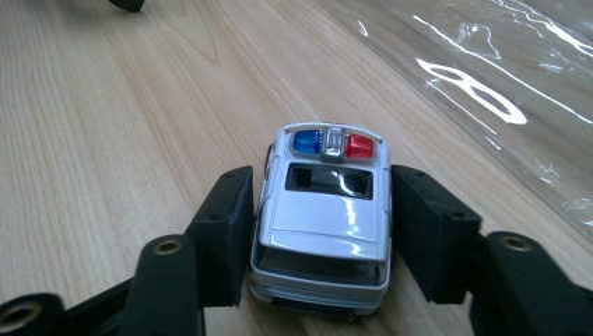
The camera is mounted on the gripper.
the small silver toy police car located at x=322, y=216 depth from viewpoint:
3.0 inches
distant one of point x=397, y=111, point x=421, y=279:
point x=397, y=111
point x=119, y=189 depth from viewpoint:
4.6 inches
point x=81, y=128 depth estimate:
5.3 inches
additional distance point x=115, y=233 beyond point x=298, y=170:
1.0 inches
